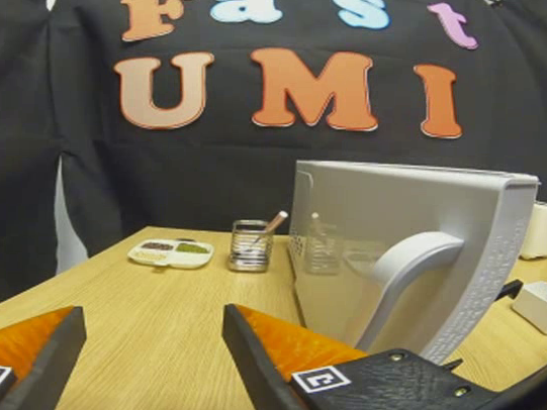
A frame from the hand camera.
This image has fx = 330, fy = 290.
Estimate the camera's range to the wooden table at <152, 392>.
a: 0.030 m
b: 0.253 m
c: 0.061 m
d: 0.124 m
b
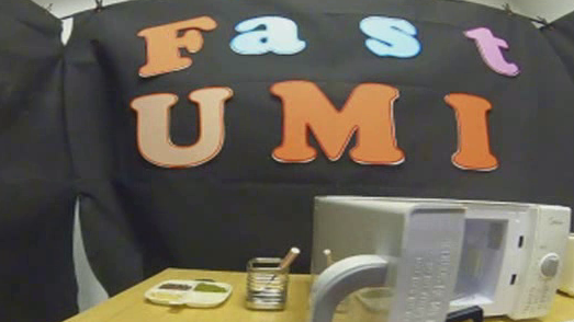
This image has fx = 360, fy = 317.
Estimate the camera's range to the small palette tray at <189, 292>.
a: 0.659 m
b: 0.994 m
a
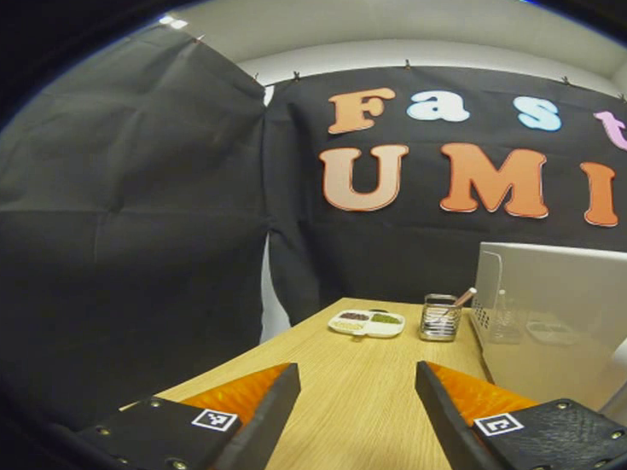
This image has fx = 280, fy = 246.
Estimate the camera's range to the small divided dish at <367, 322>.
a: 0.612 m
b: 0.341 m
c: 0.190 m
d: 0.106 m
a
